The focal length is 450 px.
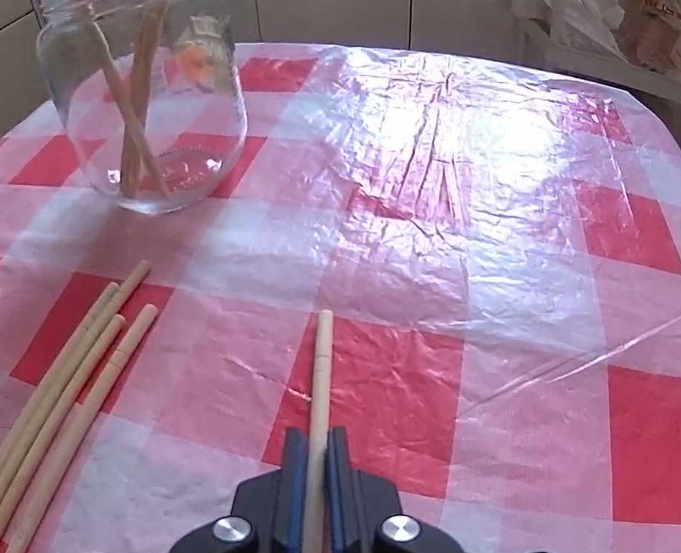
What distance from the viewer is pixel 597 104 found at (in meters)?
0.268

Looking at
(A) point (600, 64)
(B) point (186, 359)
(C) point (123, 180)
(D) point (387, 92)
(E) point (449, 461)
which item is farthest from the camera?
(A) point (600, 64)

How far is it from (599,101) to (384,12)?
2.621 feet

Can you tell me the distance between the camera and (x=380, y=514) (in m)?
0.079

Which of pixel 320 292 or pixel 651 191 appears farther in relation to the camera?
pixel 651 191

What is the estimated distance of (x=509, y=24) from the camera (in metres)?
0.830

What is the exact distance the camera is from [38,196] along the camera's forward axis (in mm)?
217

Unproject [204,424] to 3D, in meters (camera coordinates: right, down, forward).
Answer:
(-0.042, 0.045, 0.129)

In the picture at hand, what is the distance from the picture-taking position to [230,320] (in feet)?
0.514

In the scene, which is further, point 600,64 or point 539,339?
point 600,64

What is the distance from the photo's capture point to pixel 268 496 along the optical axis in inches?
3.33

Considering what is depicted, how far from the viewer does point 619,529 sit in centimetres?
10.0

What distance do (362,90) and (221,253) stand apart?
0.158 meters

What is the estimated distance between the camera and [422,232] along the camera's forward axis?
0.603 feet

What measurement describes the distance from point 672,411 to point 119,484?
0.188m

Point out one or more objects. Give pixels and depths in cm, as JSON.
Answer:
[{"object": "white trolley", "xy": [632, 78], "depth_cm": 61.6}, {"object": "checked tablecloth", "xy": [461, 207], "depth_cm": 19.5}]

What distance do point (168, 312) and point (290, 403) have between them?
0.202ft

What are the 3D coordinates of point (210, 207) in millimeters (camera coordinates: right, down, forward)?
(-59, -33, 201)
